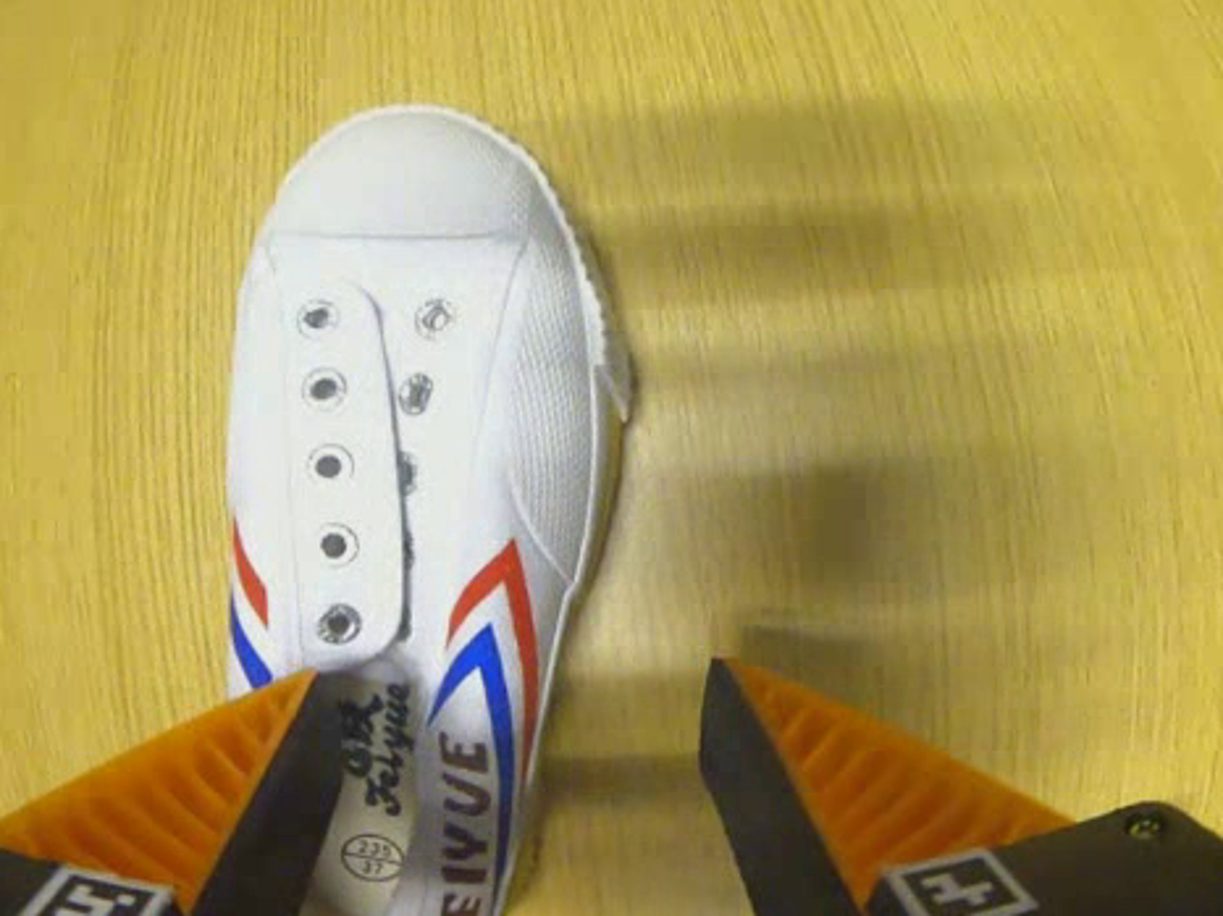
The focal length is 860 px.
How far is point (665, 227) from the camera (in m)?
0.227
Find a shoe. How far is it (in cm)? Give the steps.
Pixel: (423, 339)
Opposite edges: (231, 560), (582, 587)
Size in the image = sqrt((582 - 231)^2 + (587 - 560)^2) = 352 px
True size ≈ 7.4 cm
Distance from the camera = focal length * true size / size in the image = 860 * 7.4 / 352 = 18.1 cm
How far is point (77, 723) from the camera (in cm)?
22.2
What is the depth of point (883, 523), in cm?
19.7
